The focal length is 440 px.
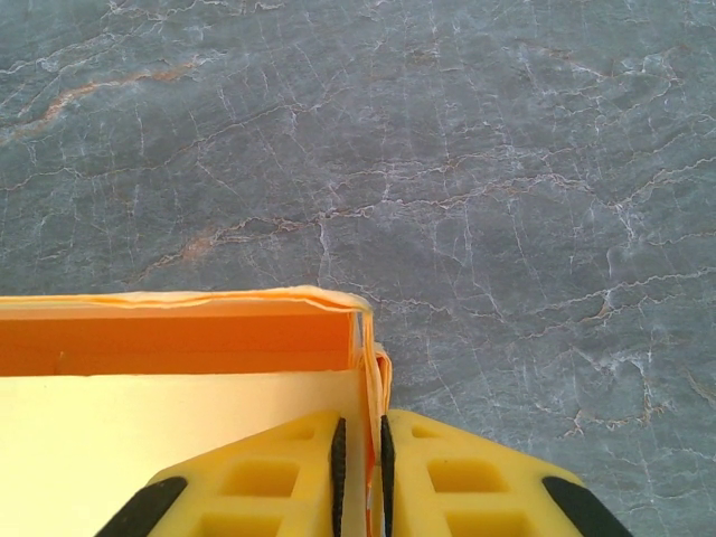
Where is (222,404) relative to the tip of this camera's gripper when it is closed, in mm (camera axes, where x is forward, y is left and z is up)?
(7, 33, 3)

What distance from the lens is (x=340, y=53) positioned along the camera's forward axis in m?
0.234

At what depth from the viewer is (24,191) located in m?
0.221

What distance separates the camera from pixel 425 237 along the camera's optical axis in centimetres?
21.2

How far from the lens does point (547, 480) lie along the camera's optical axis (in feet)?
0.203

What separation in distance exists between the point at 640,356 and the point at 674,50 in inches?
6.46

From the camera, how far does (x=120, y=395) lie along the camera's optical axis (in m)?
0.102

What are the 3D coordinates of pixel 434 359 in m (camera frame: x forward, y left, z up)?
(0.199, -0.033, -0.043)

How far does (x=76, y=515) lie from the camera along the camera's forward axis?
0.101 metres

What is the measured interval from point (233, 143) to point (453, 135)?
0.371 feet

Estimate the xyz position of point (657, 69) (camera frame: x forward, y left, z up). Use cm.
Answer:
(22.9, -15.6, 10.3)

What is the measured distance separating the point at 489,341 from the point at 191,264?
146 mm

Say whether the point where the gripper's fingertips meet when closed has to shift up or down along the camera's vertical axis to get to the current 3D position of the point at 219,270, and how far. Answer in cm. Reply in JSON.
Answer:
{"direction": "up", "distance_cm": 3.3}

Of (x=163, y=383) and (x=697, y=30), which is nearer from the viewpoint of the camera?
(x=163, y=383)

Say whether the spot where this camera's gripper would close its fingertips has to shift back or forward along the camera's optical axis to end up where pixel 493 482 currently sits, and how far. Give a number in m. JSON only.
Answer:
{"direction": "back", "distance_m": 0.026}

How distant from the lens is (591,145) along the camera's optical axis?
0.722 feet

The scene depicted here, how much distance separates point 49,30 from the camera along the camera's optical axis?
0.791ft

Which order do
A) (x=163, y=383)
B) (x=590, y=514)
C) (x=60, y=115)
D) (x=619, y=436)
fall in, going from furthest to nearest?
(x=60, y=115)
(x=619, y=436)
(x=163, y=383)
(x=590, y=514)

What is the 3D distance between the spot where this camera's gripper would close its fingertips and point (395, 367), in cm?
10.6

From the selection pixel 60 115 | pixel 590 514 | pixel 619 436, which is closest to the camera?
pixel 590 514

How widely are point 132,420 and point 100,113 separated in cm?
19.4

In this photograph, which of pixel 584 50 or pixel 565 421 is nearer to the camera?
pixel 565 421

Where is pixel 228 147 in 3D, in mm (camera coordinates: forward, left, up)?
(224, 69, 60)

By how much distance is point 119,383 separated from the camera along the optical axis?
0.104 metres

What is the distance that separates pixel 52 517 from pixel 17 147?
0.672ft

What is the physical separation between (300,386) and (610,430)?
16.1 centimetres

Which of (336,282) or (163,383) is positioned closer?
(163,383)
